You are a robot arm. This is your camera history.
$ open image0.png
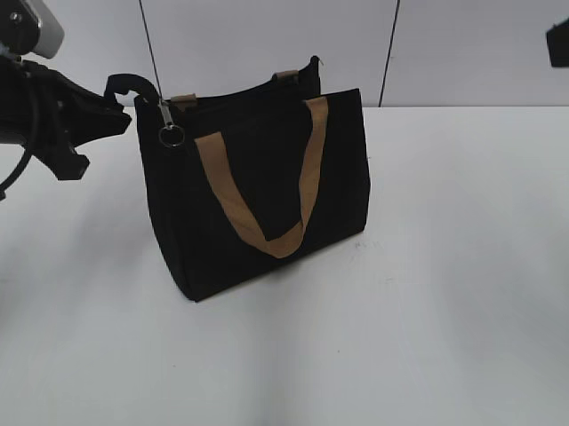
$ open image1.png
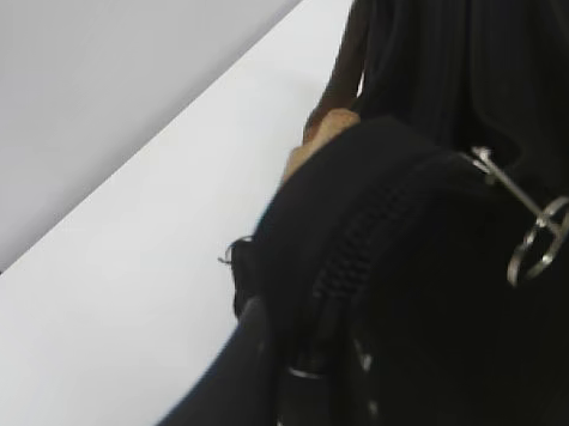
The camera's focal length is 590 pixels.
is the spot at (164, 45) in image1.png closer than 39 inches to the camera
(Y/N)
Y
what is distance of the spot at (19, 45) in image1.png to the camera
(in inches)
15.7
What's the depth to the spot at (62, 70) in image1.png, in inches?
16.8
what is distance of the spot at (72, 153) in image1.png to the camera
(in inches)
18.2
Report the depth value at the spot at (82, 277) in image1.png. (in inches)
15.4
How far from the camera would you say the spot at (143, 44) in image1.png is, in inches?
18.2
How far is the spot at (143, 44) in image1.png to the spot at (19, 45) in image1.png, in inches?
3.8
